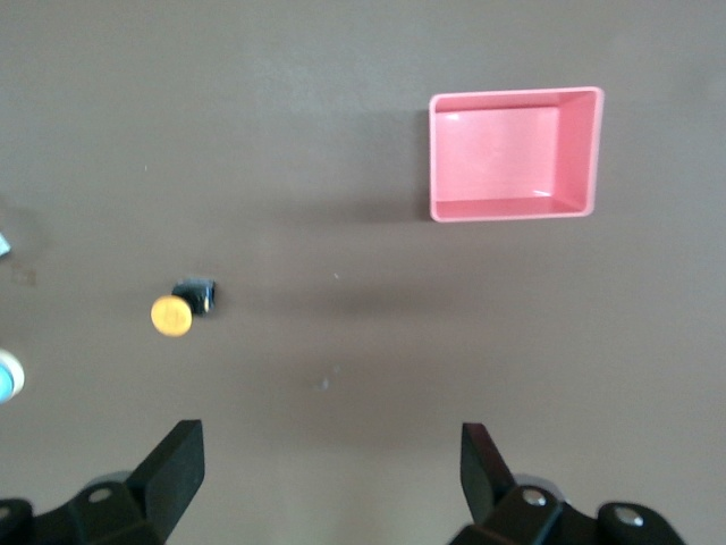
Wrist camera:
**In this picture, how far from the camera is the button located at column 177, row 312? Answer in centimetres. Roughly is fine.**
42 centimetres

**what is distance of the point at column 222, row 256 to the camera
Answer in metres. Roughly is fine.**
0.48 metres

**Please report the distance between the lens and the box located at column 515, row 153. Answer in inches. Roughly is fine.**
18 inches

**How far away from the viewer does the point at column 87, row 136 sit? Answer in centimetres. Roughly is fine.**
45 centimetres

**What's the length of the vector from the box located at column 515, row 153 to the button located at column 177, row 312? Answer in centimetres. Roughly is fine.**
37 centimetres

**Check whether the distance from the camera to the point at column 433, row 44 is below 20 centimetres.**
no

